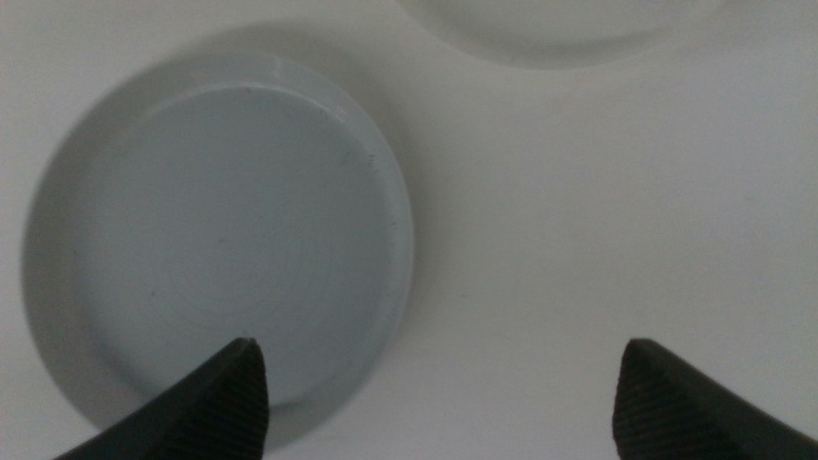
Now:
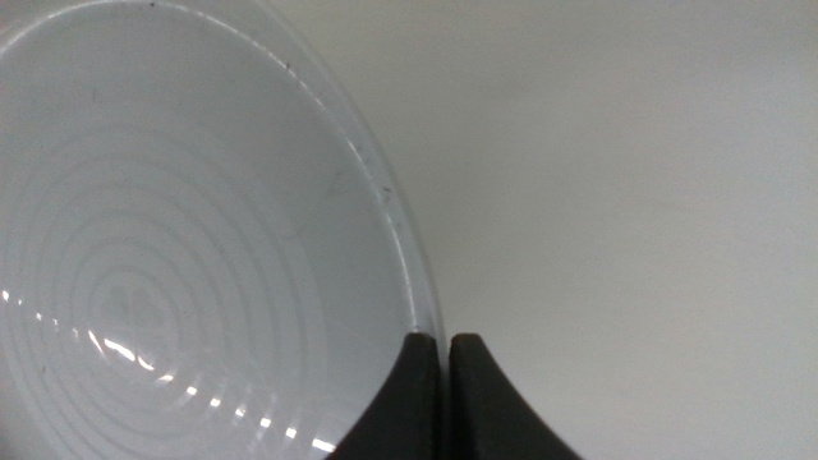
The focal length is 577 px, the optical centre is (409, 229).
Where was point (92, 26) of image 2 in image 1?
out of view
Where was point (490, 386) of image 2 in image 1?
on the gripper
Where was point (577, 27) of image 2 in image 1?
out of view
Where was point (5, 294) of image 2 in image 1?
out of view
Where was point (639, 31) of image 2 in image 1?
out of view
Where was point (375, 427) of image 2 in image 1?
on the gripper
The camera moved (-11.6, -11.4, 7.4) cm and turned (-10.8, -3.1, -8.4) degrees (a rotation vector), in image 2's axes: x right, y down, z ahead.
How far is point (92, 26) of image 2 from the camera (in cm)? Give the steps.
Same point in image 1: out of view, so can't triangulate
Estimated depth ≈ 12.9 cm
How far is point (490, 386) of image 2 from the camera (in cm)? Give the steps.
Same point in image 1: it moves with the camera, so can't triangulate
Estimated depth ≈ 9.4 cm
